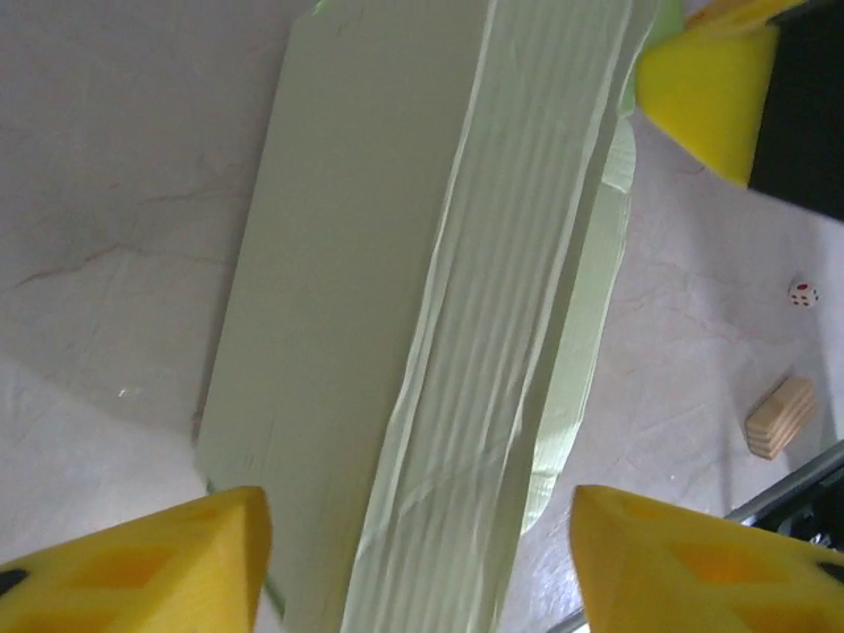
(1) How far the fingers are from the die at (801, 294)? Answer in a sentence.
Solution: Distance from the claw tips to the die at (801, 294) is estimated at 37.3 cm.
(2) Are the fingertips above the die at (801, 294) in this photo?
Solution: No.
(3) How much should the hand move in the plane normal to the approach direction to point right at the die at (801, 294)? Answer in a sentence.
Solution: The alignment correction needed for the die at (801, 294) in the tool frame is 26.5 cm to the right and 6.7 cm down.
